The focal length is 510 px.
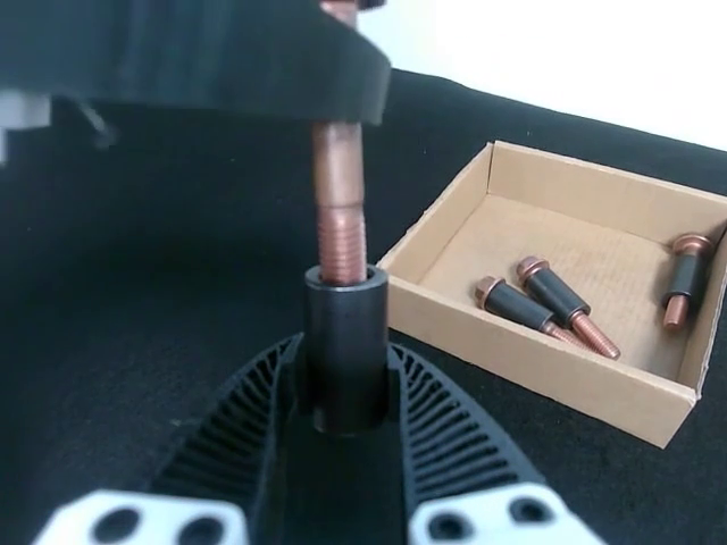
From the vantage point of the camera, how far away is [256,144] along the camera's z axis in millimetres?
474

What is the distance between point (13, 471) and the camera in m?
0.244

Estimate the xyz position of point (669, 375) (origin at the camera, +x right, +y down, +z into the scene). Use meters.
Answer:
(0.148, 0.052, 0.259)

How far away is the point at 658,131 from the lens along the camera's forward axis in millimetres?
439

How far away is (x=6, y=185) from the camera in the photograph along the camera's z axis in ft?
1.470

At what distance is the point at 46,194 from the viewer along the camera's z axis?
0.432m

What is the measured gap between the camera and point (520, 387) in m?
0.261

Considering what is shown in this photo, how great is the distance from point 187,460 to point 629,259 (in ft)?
1.020

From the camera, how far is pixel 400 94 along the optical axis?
0.533m

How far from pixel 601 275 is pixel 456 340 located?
115mm

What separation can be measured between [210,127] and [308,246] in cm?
22.6

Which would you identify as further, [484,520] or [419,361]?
[419,361]

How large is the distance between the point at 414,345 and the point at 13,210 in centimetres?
35.4

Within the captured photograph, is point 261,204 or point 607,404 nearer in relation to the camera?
point 607,404

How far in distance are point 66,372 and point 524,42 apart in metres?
0.437

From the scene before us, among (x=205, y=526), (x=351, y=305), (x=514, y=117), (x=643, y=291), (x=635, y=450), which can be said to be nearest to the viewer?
(x=205, y=526)

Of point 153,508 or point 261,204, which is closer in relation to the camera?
point 153,508

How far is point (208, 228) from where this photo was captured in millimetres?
380

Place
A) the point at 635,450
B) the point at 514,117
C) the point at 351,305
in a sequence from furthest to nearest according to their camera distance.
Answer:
the point at 514,117 → the point at 635,450 → the point at 351,305

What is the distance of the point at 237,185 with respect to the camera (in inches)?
16.68

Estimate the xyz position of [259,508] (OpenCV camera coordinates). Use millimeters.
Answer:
(-18, 37, 80)

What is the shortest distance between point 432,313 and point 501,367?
0.044 m

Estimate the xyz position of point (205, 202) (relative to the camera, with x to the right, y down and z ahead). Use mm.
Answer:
(-136, -56, 407)
